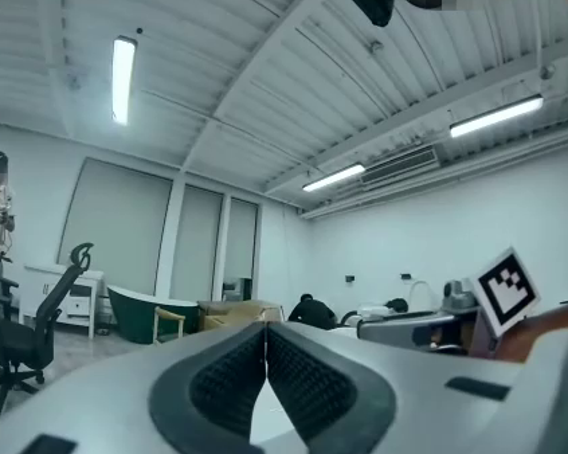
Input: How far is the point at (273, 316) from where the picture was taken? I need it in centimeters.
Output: 207.9 cm.
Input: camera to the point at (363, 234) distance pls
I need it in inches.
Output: 133.7 in.
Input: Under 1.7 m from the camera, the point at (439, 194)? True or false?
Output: False.
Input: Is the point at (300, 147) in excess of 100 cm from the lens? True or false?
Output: True.
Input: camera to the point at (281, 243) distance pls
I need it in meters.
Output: 3.790 m.
